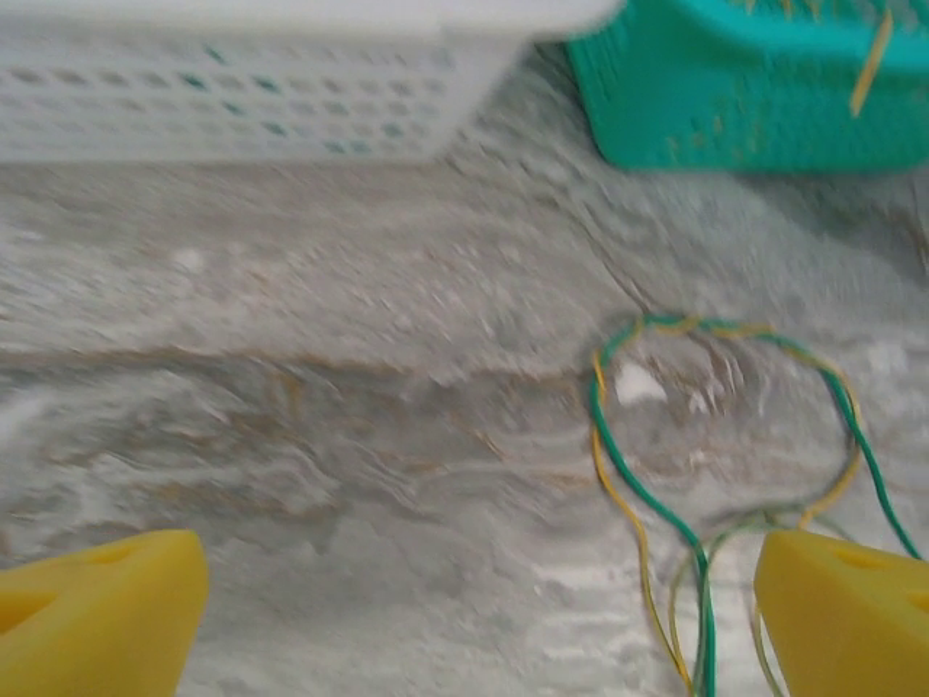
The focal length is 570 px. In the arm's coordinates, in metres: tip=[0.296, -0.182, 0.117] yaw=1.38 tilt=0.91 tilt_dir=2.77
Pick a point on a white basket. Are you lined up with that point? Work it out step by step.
White basket: pixel (195, 80)
Spot straight below the gripper: (408, 591)
Gap right in the picture: about -0.076 m
Gap up in the picture: about 0.132 m
Picture right, in the arm's axes = (cos(yaw), sin(yaw)) = (cos(1.38), sin(1.38)) = (0.190, 0.982)
Picture up, in the arm's axes = (-sin(yaw), cos(yaw)) = (-0.982, 0.190)
Move = gap right * picture right + gap up * picture up = -0.076 * (0.190, 0.982) + 0.132 * (-0.982, 0.190) = (-0.144, -0.050) m
Target = tip + move = (0.296, -0.182) + (-0.144, -0.050) = (0.152, -0.232) m
Length of the move = sqrt((-0.144)^2 + (-0.050)^2) = 0.152 m
Lined up (within 0.02 m)? 0.152 >= 0.02, so no
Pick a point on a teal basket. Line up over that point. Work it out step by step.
Teal basket: pixel (691, 83)
Spot straight below the gripper: (408, 591)
Gap right in the picture: about 0.084 m
Gap up in the picture: about 0.162 m
Picture right, in the arm's axes = (cos(yaw), sin(yaw)) = (cos(1.38), sin(1.38)) = (0.190, 0.982)
Picture up, in the arm's axes = (-sin(yaw), cos(yaw)) = (-0.982, 0.190)
Move = gap right * picture right + gap up * picture up = 0.084 * (0.190, 0.982) + 0.162 * (-0.982, 0.190) = (-0.143, 0.113) m
Target = tip + move = (0.296, -0.182) + (-0.143, 0.113) = (0.153, -0.069) m
Length of the move = sqrt((-0.143)^2 + 0.113^2) = 0.182 m
Lined up to begin with (within 0.02 m)? 0.182 >= 0.02, so no
